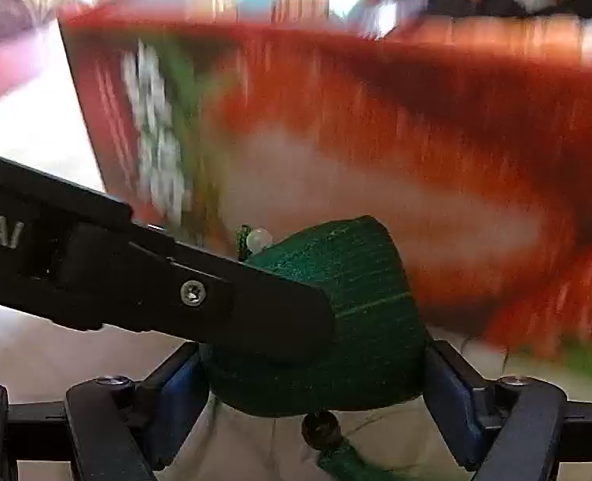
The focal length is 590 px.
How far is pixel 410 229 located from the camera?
21.3cm

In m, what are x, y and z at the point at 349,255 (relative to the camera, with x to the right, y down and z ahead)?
(0.012, 0.003, 0.133)

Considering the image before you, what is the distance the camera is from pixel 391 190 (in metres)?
0.208

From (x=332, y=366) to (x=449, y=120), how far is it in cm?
9.2

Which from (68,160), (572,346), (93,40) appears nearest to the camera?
(572,346)

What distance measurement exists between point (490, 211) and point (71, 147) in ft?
1.123

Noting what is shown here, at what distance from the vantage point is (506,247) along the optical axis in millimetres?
194

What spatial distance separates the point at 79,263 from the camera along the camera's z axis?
0.312 feet

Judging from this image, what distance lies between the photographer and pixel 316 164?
22.0 cm

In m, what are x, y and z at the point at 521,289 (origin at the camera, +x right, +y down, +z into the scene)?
(0.081, 0.018, 0.201)

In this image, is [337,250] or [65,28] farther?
[65,28]

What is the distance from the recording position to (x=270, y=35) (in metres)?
0.197

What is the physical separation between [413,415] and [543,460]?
145mm

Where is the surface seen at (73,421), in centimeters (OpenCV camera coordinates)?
(-3.4, 2.8, 8.2)

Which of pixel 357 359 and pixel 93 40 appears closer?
pixel 357 359

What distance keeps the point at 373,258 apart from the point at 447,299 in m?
0.102

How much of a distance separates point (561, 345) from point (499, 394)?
0.424ft

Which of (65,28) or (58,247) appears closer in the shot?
(58,247)

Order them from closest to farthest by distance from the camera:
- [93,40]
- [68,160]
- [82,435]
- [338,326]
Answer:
1. [82,435]
2. [338,326]
3. [93,40]
4. [68,160]

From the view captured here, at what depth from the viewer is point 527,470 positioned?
68 millimetres

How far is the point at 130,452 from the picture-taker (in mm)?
74

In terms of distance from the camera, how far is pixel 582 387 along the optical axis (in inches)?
8.07
